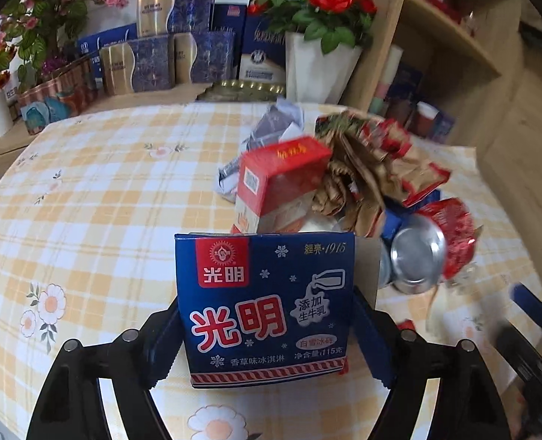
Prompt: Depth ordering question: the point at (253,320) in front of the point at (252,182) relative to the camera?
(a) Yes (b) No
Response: a

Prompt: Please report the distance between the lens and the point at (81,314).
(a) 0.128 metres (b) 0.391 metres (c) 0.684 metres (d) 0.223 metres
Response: a

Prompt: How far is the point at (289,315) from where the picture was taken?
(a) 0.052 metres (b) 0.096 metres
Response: b

